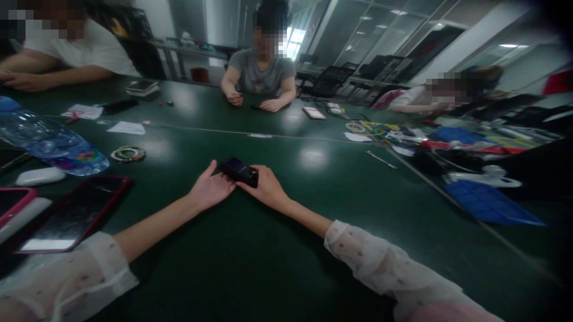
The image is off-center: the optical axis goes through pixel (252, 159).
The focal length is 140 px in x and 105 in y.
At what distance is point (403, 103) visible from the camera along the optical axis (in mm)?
1153

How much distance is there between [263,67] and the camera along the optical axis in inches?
34.40

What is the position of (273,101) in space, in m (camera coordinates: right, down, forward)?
(0.110, -0.409, 0.731)

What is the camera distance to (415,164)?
1.736 ft

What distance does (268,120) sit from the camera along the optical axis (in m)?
0.76

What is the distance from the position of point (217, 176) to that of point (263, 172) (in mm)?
112

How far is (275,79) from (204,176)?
39.86 inches

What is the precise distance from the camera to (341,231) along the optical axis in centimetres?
24.7

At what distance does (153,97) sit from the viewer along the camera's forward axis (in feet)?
2.28

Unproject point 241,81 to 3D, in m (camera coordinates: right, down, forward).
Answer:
(-0.077, -0.732, 0.969)

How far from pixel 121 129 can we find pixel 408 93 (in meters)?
2.05

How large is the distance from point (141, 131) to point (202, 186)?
0.41 metres

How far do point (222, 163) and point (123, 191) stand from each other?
21.6 cm

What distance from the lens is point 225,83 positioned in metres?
0.82

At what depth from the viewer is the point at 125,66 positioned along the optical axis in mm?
839

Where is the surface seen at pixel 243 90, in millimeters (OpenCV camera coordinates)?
(-68, -664, 997)

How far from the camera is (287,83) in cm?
90.5
